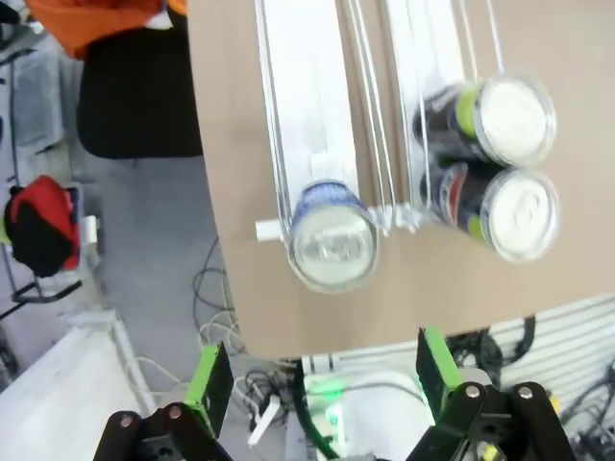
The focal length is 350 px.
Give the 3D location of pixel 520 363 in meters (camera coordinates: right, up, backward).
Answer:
(0.381, -0.214, -0.542)

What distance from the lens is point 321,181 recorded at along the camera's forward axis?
301 mm

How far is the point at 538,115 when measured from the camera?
0.17 metres

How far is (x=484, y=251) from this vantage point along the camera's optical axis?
0.34 meters

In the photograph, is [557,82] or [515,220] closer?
[515,220]

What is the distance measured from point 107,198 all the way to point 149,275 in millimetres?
360

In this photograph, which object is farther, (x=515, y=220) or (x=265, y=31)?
(x=265, y=31)

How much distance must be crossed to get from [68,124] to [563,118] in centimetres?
155.5

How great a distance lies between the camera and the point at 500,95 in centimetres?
16.6

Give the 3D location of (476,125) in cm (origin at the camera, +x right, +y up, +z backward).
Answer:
(9.2, 7.0, -17.5)

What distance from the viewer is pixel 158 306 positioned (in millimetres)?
1336

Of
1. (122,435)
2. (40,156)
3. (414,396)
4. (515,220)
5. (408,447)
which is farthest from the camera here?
(40,156)

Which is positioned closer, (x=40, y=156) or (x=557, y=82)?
(x=557, y=82)

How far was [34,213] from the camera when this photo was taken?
0.97 m

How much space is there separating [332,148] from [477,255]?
18.9 centimetres

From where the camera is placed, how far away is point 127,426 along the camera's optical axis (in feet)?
0.28

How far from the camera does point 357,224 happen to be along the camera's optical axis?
18.8cm

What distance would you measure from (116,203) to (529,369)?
1.43 meters

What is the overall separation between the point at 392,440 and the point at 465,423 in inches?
15.75

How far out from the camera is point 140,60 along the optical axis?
0.71 m

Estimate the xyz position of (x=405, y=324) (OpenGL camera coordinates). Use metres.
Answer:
(0.099, -0.083, -0.363)

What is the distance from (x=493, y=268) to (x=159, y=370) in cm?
149.9

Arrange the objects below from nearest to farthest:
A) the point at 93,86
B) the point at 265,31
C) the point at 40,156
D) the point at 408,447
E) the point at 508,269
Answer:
the point at 265,31
the point at 508,269
the point at 408,447
the point at 93,86
the point at 40,156
